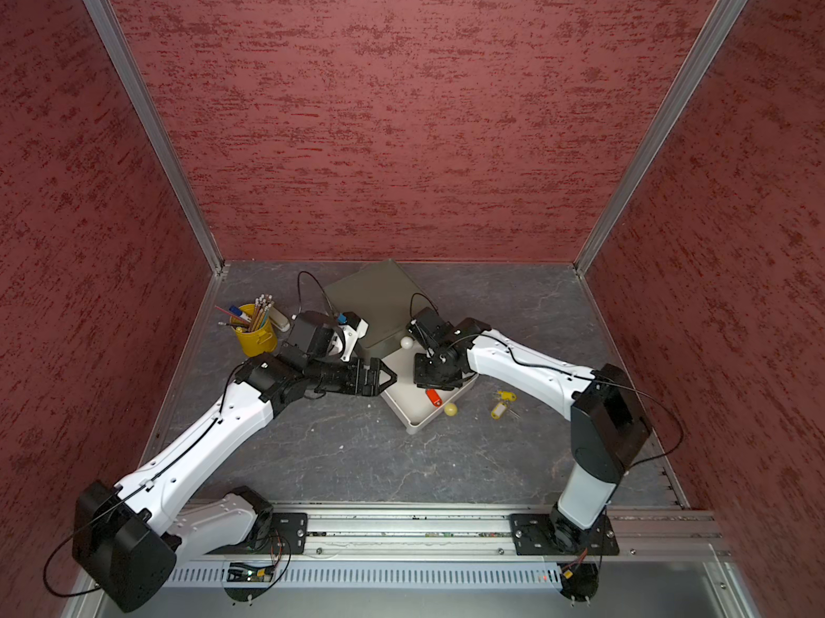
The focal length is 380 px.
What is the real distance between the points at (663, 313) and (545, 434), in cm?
41.1
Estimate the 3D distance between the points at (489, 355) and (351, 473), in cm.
44.8
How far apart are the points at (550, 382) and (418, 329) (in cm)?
26.5
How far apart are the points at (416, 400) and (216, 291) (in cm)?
72.2
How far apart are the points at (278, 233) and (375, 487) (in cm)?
77.3
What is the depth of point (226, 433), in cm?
46.8
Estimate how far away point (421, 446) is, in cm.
86.8
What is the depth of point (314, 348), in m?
0.592
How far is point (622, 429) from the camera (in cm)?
49.2
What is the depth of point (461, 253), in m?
1.234
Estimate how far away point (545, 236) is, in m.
1.191
